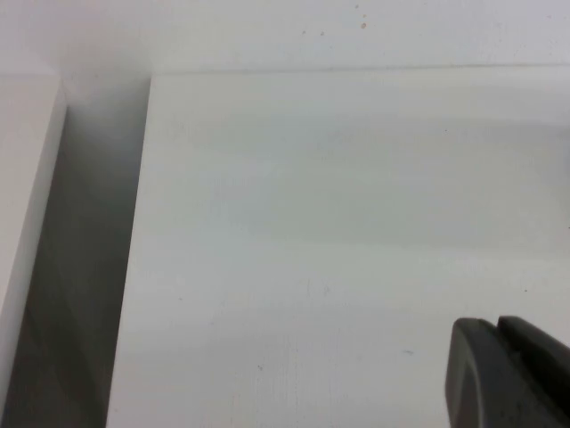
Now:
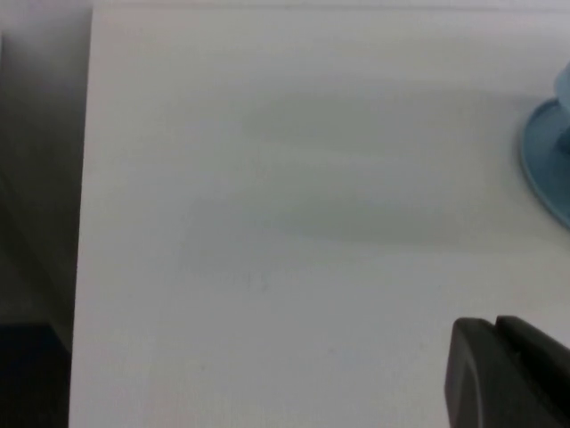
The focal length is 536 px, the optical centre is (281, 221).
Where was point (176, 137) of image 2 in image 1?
[229, 166]
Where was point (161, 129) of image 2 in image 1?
[214, 160]
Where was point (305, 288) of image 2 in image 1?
[375, 290]
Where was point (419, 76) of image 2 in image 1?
[469, 115]
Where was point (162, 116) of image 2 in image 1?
[214, 150]
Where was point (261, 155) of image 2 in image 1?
[315, 178]
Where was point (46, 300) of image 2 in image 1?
[82, 412]
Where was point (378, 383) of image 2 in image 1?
hidden
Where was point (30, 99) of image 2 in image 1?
[85, 173]
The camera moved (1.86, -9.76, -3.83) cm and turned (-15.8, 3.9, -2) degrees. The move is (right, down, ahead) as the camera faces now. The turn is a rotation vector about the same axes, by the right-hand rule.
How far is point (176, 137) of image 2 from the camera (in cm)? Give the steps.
Same point in image 1: (229, 166)
Lens distortion: small
With the camera's turn undone = (229, 166) rotated by (15.8, -3.9, 2) degrees = (191, 4)
Parallax in y = 4 - 137 = -133 px
Pixels from centre = 4 - 221 = -217 px
Depth = (focal length × move down - pixels from centre × move ahead) / parallax = (536 × (-9.76) - (-217) × (-3.83)) / (-133) = (-5231.36 - 831.11) / (-133) = -6062.47 / (-133) = 45.6 cm
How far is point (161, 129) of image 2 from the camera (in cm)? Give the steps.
Same point in image 1: (214, 160)
Lens distortion: small
With the camera's turn undone = (214, 160) rotated by (15.8, -3.9, 2) degrees = (175, -4)
Parallax in y = -4 - 129 = -133 px
Pixels from centre = -4 - 221 = -225 px
Depth = (focal length × move down - pixels from centre × move ahead) / parallax = (536 × (-9.76) - (-225) × (-3.83)) / (-133) = (-5231.36 - 861.75) / (-133) = -6093.11 / (-133) = 45.8 cm
